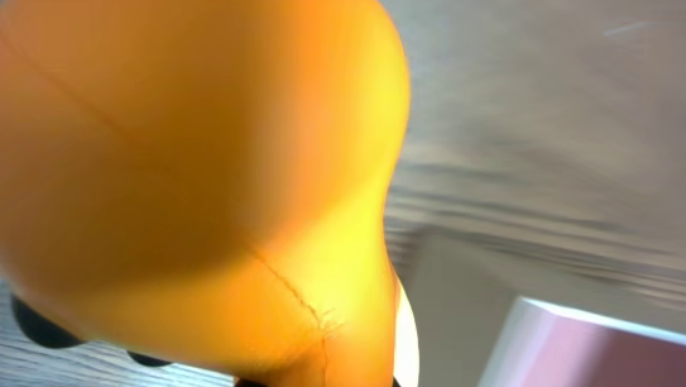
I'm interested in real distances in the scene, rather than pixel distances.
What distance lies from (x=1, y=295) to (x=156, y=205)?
0.18 meters

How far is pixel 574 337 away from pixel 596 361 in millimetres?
39

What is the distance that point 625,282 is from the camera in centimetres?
30.5

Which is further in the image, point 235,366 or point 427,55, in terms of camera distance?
point 427,55

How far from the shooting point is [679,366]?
0.933 ft

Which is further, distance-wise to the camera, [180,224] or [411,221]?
[411,221]

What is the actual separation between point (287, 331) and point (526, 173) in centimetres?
22.5

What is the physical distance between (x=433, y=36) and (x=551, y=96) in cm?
8.4

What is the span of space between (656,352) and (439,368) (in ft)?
0.65

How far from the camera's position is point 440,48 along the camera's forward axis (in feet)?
0.70

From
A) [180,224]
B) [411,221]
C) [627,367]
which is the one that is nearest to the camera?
[180,224]

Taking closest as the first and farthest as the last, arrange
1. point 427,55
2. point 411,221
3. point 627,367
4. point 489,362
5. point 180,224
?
point 180,224 → point 489,362 → point 427,55 → point 411,221 → point 627,367

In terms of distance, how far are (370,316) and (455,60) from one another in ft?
0.60

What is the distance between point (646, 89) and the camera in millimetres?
264

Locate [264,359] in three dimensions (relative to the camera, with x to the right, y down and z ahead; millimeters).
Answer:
(-12, 26, 63)

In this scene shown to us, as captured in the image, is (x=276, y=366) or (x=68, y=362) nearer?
(x=276, y=366)

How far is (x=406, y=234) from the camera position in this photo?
0.777ft

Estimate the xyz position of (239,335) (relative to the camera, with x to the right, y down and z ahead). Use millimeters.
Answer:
(-16, 22, 62)

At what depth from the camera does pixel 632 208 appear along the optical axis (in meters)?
0.29

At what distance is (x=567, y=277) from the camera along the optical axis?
0.920 ft

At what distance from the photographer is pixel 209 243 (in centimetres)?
6.2

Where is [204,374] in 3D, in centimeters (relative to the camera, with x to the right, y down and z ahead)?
(-7.7, 10.0, 22.0)

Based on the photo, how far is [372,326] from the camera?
2.72 inches
